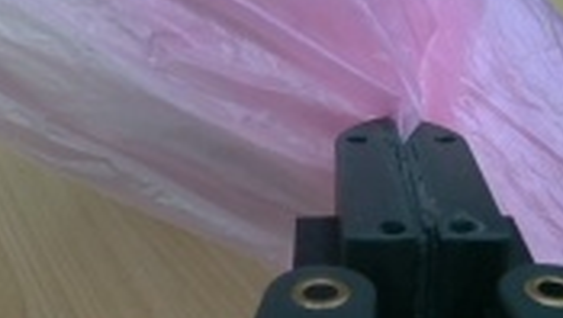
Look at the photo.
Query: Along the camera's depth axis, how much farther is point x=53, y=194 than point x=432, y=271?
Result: 7.8 inches.
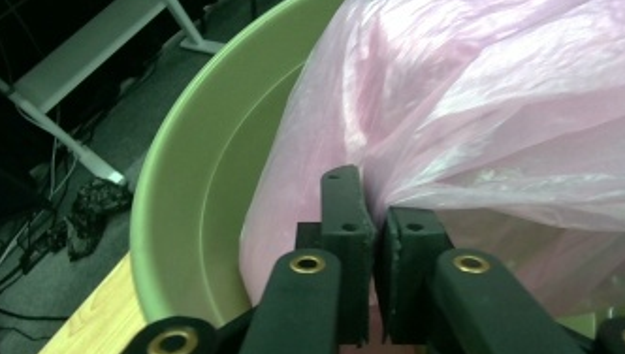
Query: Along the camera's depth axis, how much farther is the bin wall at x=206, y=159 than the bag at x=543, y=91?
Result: 3.8 inches.
